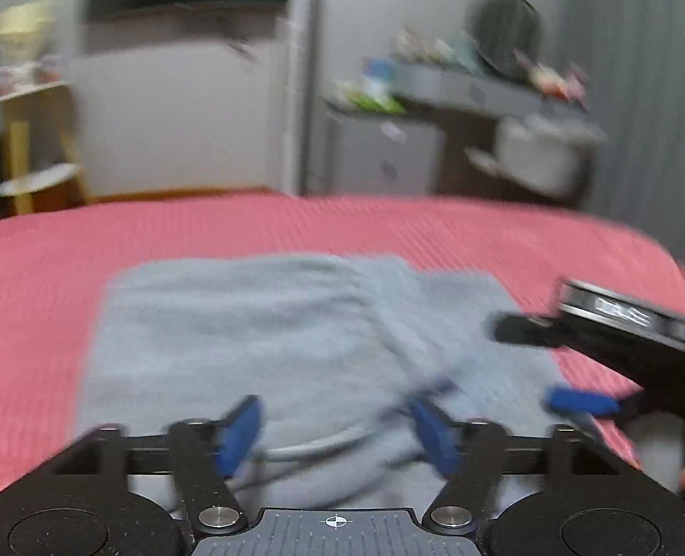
I'm trying to tell which is farther from the camera, the spot at (217, 89) or the spot at (290, 21).
spot at (217, 89)
Estimate how far from the lens the spot at (353, 93) is. (Unit: feet) Just the number.
5.4
Taking the spot at (232, 213) as the closer one, how much farther is the spot at (155, 141) (feet)? Just the number.
3.8
Estimate the camera's range to the spot at (25, 339). (Unit: feet) Just the number.
1.0
Let me know the depth of the spot at (579, 113). (Unit: feet) Just the number.
5.2
Estimate, in the real 3D scene, the distance from the spot at (217, 89) to the spot at (232, 213). (Unit: feet) Just the number.
4.7
